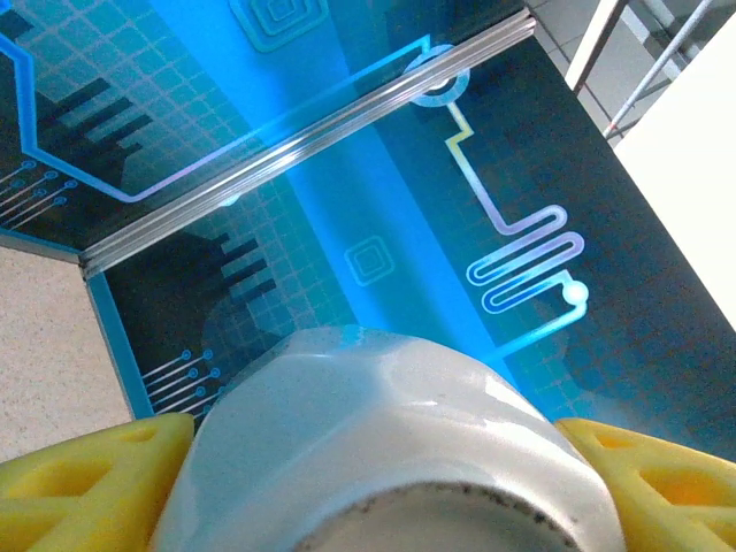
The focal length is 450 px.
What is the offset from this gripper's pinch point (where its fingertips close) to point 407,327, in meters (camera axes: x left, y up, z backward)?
(-0.067, -0.055, -0.677)

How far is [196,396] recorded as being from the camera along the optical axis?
811 mm

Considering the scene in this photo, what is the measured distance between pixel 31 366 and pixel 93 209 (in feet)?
0.928

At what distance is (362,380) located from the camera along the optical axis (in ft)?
0.219

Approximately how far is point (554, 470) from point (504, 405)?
13 millimetres

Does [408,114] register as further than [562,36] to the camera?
No

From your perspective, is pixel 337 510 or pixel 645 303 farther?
pixel 645 303

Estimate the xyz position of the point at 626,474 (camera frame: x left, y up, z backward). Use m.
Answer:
(-0.039, -0.030, -0.068)

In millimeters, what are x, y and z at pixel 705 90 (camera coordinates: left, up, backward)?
(-562, 308, -737)

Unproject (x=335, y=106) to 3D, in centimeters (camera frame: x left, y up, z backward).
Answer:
(6.0, 30.8, -81.4)

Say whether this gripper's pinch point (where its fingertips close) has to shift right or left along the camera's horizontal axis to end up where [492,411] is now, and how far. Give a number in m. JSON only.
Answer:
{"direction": "right", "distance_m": 0.017}

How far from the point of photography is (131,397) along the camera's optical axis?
77.6cm

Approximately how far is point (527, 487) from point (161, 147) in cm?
77.0

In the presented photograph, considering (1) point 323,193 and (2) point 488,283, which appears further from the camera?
(1) point 323,193

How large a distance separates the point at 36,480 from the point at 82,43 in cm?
58.4

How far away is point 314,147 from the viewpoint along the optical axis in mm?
843

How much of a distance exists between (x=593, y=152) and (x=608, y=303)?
10.21 inches

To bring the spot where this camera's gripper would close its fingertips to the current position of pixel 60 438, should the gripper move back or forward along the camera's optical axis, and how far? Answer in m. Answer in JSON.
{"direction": "forward", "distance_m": 0.504}

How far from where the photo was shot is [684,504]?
62mm

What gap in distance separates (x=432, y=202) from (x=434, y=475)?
2.519 ft

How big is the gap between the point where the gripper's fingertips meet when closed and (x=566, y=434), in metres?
0.038

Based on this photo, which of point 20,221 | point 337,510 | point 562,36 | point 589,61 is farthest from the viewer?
point 562,36

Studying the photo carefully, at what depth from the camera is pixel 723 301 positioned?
0.739 m

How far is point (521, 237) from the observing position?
0.762 metres

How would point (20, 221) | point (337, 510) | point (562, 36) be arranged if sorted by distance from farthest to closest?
point (562, 36)
point (20, 221)
point (337, 510)

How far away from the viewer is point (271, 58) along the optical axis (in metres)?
0.644

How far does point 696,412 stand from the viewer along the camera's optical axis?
67.5 centimetres
